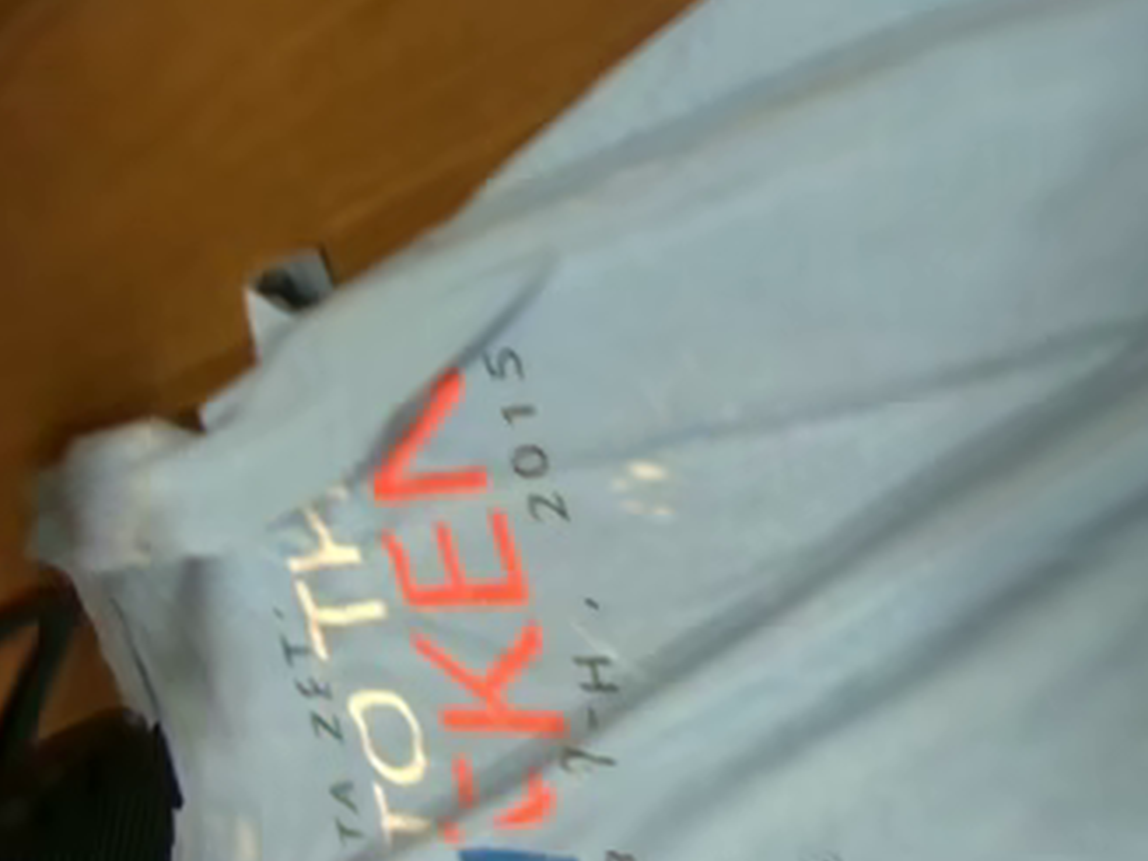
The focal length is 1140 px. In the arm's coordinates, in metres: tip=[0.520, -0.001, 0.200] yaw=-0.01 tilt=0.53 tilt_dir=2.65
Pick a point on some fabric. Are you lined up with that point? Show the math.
Fabric: at (1118, 348)
Spot straight below the gripper: (1101, 359)
Gap right in the image ≈ 0.004 m
Gap up in the image ≈ 0.003 m
Image right, in the arm's axes = (cos(yaw), sin(yaw)) = (cos(-0.01), sin(-0.01)) = (1.000, -0.010)
Image up, in the arm's axes = (-sin(yaw), cos(yaw)) = (0.010, 1.000)
Move = gap right × image right + gap up × image up = 0.004 × (1.000, -0.010) + 0.003 × (0.010, 1.000) = (0.004, 0.003) m
Goal = tip + move = (0.520, -0.001) + (0.004, 0.003) = (0.524, 0.002) m
Length of the move = √(0.004² + 0.003²) = 0.005 m
Lined up (within 0.02 m)? 0.005 < 0.02, so yes
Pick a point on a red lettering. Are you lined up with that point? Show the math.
Red lettering: at (404, 484)
Spot straight below the gripper: (1101, 359)
Gap right in the image ≈ -0.227 m
Gap up in the image ≈ -0.067 m
Image right, in the arm's axes = (cos(yaw), sin(yaw)) = (cos(-0.01), sin(-0.01)) = (1.000, -0.010)
Image up, in the arm's axes = (-sin(yaw), cos(yaw)) = (0.010, 1.000)
Move = gap right × image right + gap up × image up = -0.227 × (1.000, -0.010) + (-0.067) × (0.010, 1.000) = (-0.228, -0.065) m
Goal = tip + move = (0.520, -0.001) + (-0.228, -0.065) = (0.292, -0.066) m
Length of the move = √((-0.228)² + (-0.065)²) = 0.237 m
Lined up (within 0.02 m)? 0.237 ≥ 0.02, so no
